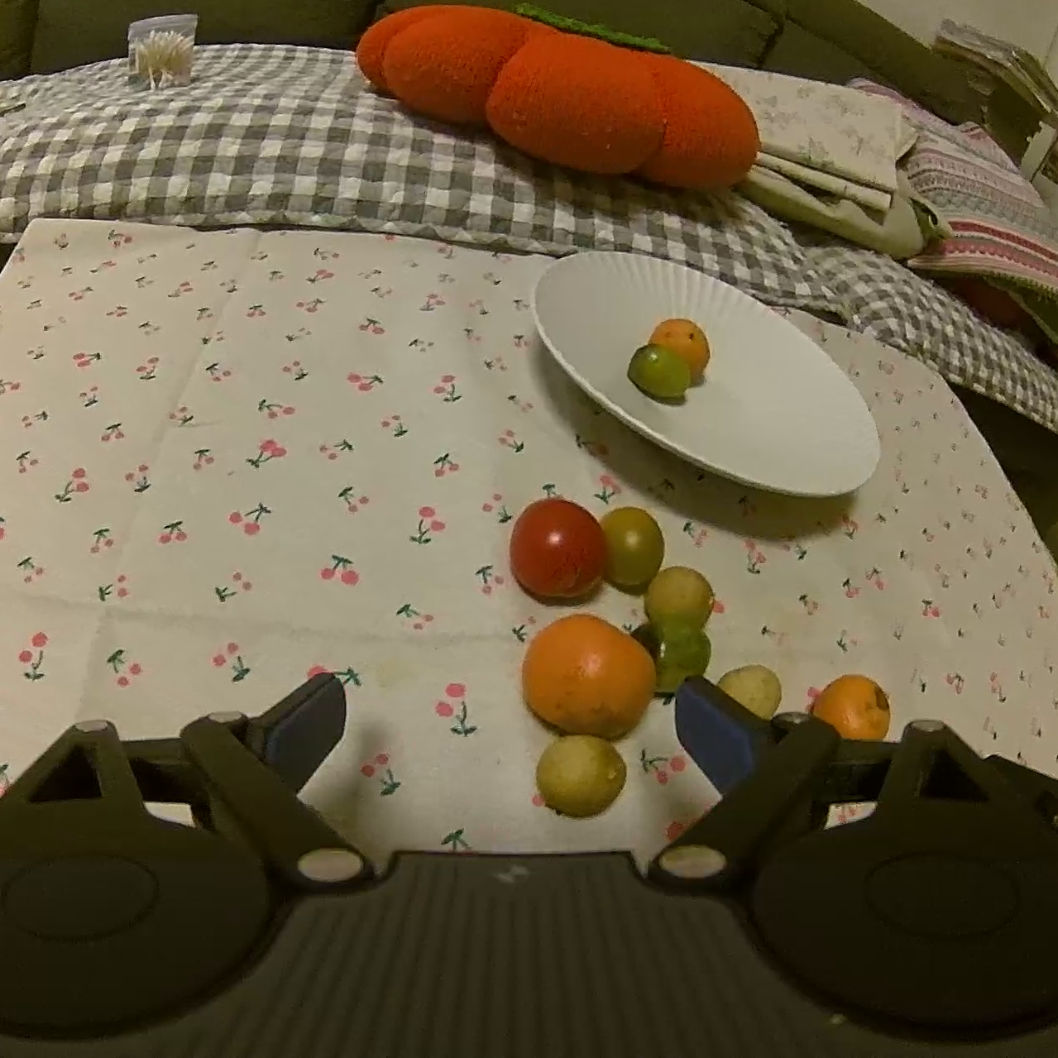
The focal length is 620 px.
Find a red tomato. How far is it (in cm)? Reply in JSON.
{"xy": [557, 544], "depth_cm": 21.8}
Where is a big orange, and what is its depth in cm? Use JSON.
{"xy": [590, 678], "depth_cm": 18.0}
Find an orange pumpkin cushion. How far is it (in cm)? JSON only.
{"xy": [585, 103], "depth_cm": 34.4}
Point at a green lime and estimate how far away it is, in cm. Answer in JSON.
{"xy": [658, 372], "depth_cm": 31.4}
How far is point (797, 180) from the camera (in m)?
0.55
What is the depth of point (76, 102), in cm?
35.8
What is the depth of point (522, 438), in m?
0.28
